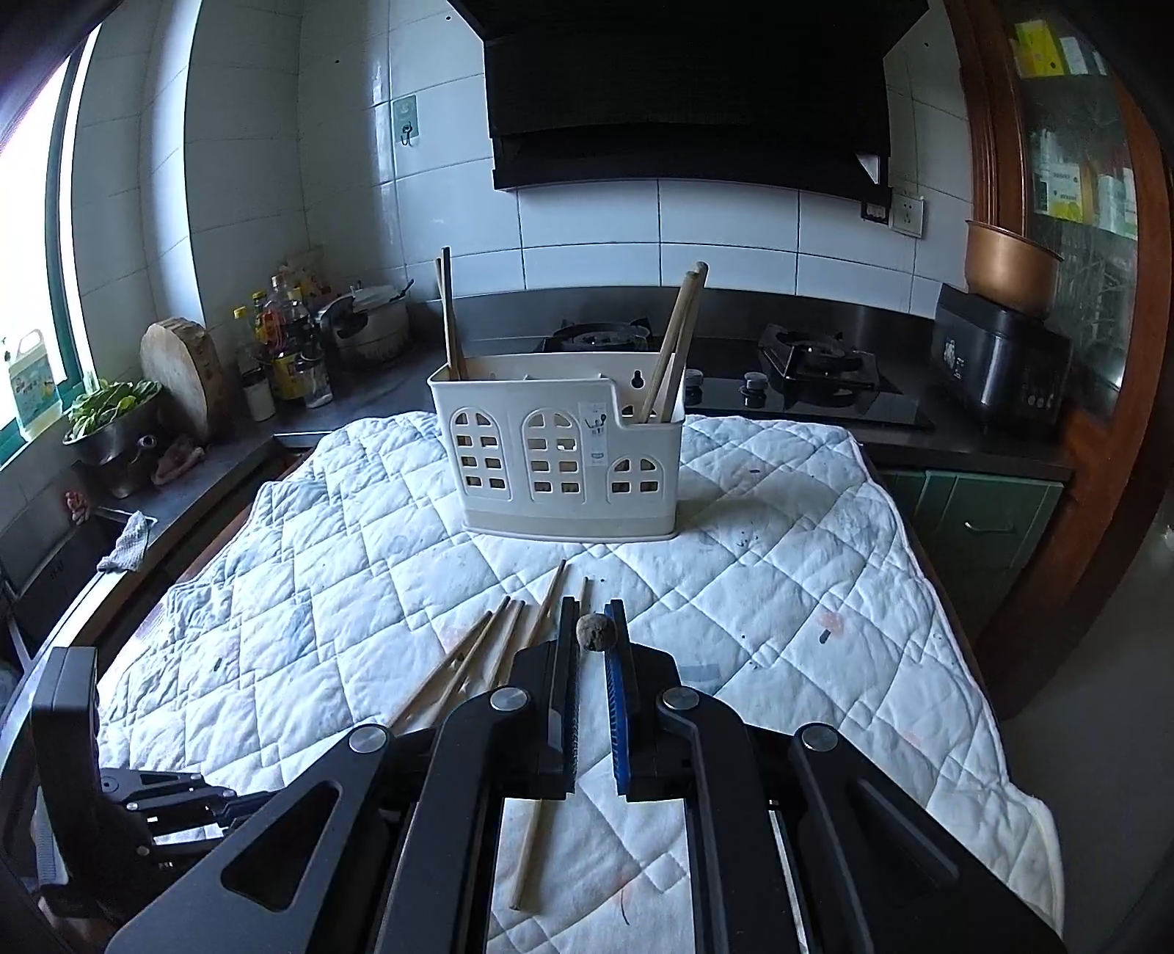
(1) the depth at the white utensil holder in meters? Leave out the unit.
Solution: 0.339
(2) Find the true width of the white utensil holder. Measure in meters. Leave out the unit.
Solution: 0.183
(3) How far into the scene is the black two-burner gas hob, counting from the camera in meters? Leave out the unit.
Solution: 0.728
